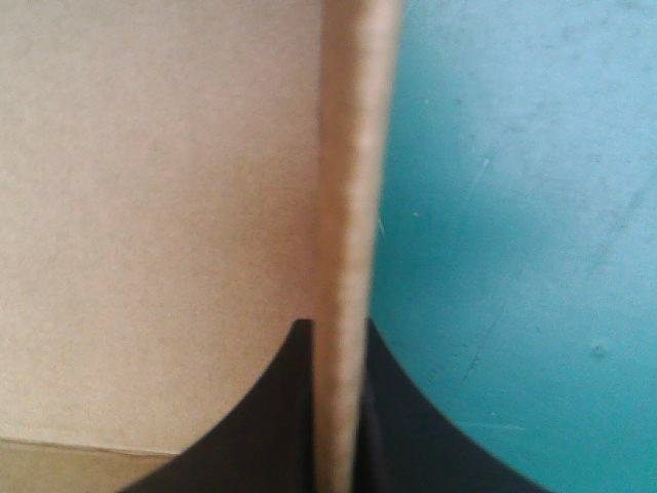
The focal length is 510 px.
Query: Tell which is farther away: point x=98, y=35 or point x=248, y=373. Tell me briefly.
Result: Point x=248, y=373 lies farther out.
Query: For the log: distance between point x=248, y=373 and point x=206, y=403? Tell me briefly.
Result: Looks like 20 mm.
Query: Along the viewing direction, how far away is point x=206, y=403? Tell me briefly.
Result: About 178 mm from the camera.
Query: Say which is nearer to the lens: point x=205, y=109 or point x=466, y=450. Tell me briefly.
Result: That would be point x=466, y=450.
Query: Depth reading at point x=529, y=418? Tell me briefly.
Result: The camera is 165 mm from point x=529, y=418.
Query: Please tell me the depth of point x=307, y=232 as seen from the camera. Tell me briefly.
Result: It's 157 mm away.
